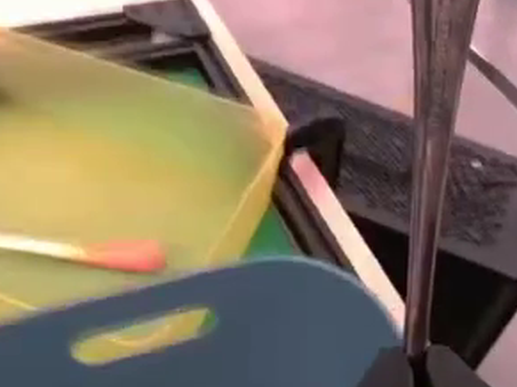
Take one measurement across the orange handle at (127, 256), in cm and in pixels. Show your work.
Real size ~ 5.1 cm
Opposite edges: (82, 256), (164, 256)
Apparent size = 164 - 82 = 82 px
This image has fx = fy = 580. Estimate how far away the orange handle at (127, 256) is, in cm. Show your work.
Depth = focal length * real size / apparent size = 580 * 5.1 / 82 = 36.1 cm
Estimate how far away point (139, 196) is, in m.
0.406
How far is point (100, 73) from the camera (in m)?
0.395
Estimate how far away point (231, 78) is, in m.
0.475
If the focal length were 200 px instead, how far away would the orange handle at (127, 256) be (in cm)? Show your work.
Depth = focal length * real size / apparent size = 200 * 5.1 / 82 = 12.4 cm
